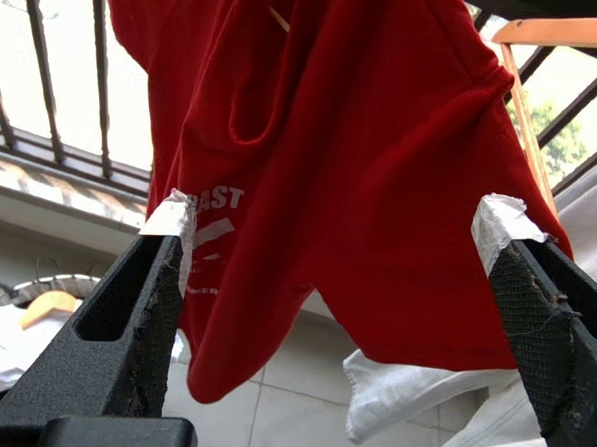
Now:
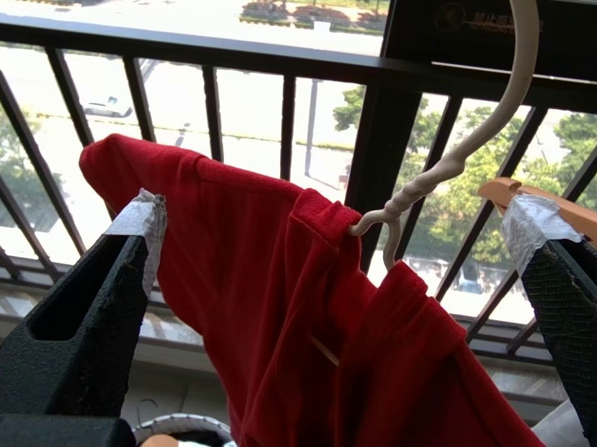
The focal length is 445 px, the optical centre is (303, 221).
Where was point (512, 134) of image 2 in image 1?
hidden
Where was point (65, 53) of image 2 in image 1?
out of view
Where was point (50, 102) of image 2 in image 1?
out of view
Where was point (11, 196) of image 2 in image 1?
out of view
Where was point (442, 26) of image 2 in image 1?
out of view
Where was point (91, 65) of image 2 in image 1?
out of view
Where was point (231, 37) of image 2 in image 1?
out of view
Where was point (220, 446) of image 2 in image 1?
hidden
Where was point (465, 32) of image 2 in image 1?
out of view
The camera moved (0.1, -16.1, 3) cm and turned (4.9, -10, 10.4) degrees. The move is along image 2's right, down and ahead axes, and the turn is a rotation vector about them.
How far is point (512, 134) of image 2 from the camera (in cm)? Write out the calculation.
Same point in image 1: hidden, so can't triangulate
Depth ≈ 71.3 cm
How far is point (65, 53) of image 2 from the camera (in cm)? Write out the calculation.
Same point in image 1: out of view, so can't triangulate
Depth ≈ 71.4 cm
